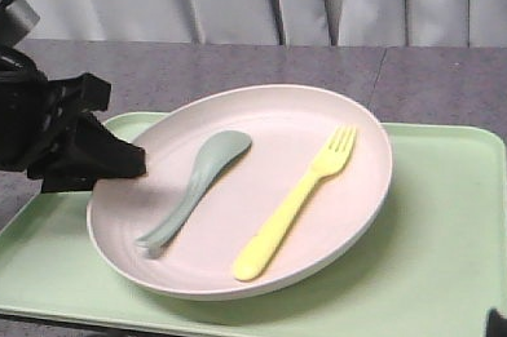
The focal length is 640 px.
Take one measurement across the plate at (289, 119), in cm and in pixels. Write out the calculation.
Physical size ≈ 22.5 cm
Edges: (90, 231), (391, 156)
Size in pixels = √((391 - 90)² + (231 - 156)²) = 310 px
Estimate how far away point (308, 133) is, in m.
0.55
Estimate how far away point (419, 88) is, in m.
0.66
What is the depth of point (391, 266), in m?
0.44
